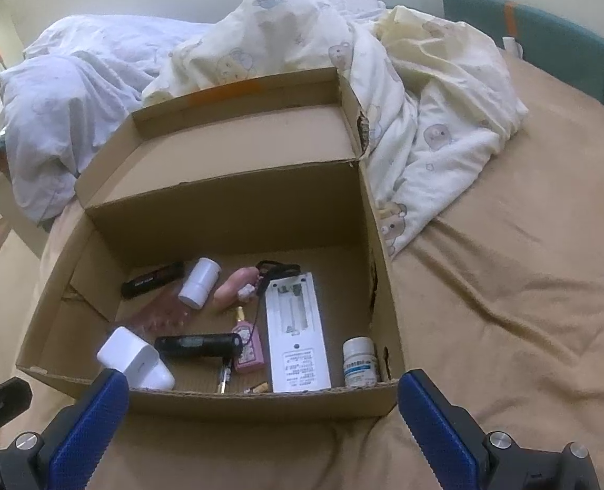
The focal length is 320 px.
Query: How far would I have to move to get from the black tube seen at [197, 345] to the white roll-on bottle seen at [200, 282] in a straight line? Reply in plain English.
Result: The distance is about 6.6 cm.
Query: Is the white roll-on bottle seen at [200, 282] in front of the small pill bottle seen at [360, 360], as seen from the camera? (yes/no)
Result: no
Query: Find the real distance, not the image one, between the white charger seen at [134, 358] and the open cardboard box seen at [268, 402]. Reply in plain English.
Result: That's roughly 13.1 cm.
